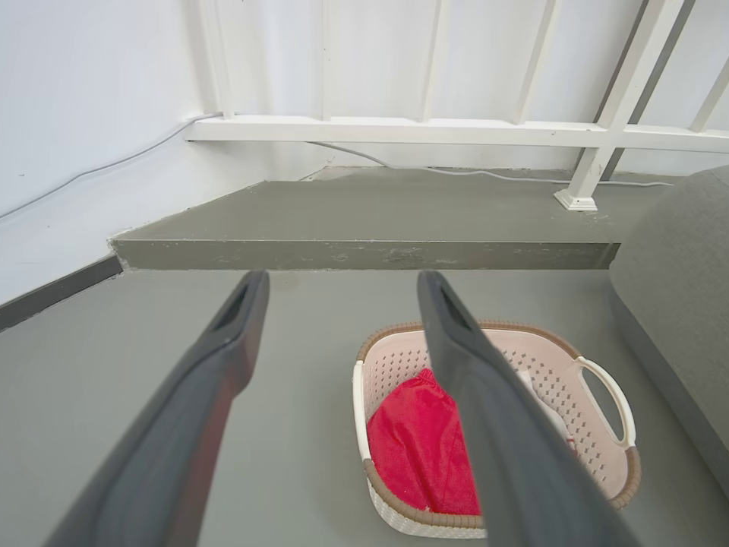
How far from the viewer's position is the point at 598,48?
0.776 meters

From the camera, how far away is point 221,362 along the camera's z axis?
7.8 cm

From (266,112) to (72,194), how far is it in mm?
424

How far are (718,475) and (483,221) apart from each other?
0.537 meters

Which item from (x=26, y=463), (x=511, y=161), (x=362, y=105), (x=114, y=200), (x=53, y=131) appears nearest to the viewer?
(x=26, y=463)

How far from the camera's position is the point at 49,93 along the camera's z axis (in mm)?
491

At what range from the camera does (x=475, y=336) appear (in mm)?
81

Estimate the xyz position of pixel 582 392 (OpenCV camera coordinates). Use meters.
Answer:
(0.264, 0.144, 0.472)

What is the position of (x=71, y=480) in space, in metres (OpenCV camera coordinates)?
(-0.379, 0.271, 0.443)

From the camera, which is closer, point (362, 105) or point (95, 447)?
point (95, 447)

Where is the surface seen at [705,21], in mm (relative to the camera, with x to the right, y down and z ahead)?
(759, -558, 817)

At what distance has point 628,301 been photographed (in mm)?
610

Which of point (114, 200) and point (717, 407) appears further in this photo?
point (114, 200)

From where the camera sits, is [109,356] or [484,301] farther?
[484,301]

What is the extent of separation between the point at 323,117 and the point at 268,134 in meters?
0.113

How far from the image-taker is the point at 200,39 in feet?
2.016

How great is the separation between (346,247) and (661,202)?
0.509m

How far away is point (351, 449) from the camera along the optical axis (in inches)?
20.23

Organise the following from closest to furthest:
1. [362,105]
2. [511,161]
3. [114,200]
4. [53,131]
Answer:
[53,131]
[114,200]
[362,105]
[511,161]

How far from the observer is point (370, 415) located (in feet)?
1.676

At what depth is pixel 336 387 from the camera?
581mm

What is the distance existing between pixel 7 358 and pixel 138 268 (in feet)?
0.872

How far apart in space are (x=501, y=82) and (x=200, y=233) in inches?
27.30
